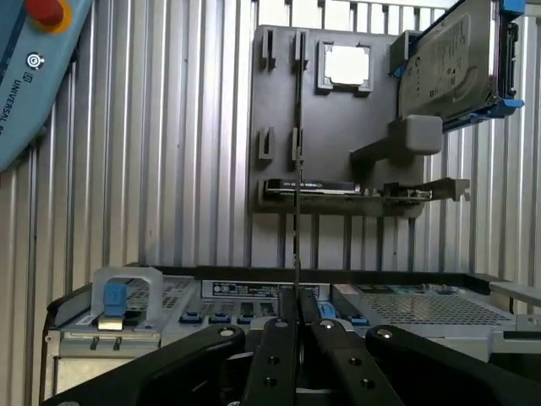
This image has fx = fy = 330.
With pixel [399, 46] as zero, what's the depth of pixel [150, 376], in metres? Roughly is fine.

approx. -0.29 metres

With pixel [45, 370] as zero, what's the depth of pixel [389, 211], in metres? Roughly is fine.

approx. 0.19 metres

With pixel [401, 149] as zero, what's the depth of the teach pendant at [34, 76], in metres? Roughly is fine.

approx. 0.06 metres

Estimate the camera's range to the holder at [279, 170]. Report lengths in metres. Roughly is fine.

approx. 0.38 metres

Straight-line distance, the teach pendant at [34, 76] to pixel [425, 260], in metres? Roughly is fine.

approx. 0.48 metres

